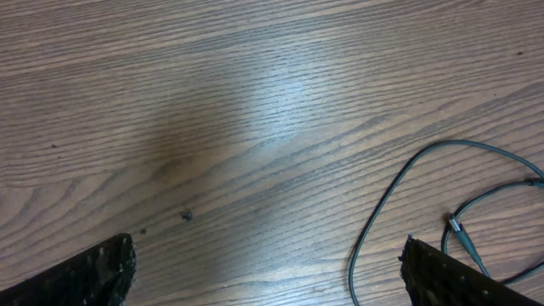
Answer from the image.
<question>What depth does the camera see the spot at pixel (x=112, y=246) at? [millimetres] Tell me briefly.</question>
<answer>The spot at pixel (x=112, y=246) sits about 83 mm away.</answer>
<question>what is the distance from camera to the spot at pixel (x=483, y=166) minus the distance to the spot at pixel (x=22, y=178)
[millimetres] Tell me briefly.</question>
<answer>By about 41 mm.</answer>
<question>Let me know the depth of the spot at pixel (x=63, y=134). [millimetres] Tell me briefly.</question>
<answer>Its depth is about 224 mm.</answer>
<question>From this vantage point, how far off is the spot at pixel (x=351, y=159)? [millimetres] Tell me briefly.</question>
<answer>It's about 251 mm away.</answer>
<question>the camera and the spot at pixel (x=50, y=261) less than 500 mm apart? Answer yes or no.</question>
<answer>yes</answer>
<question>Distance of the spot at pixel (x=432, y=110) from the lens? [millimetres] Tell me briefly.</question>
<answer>Roughly 253 mm from the viewpoint.</answer>
